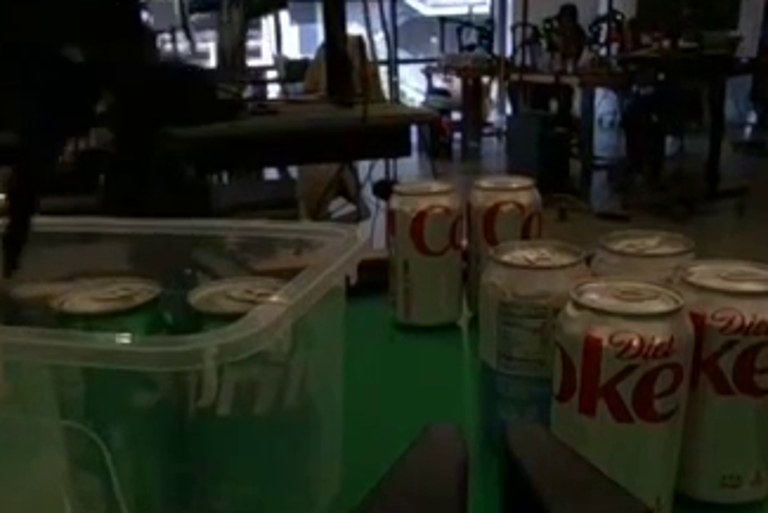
Question: To close the gap between the white can at column 646, row 256 and the pale can at column 424, row 213 by moving only the white can at column 646, row 256, which way should the arm slide it in the image, right or left?
Answer: left

Question: A sideways reach starts at the pale can at column 424, row 213 and ends at the red-and-white soda can at column 745, row 320. Which image direction is that, right or left?
Answer: right

Question: If the only one of the red-and-white soda can at column 745, row 320 and the pale can at column 424, row 213 left unmoved is the one nearest the lens, is the pale can at column 424, row 213 left unmoved?
Answer: no

Question: If this photo were cropped to just its right half, would most of the red-and-white soda can at column 745, row 320 survive the crop?
Answer: yes

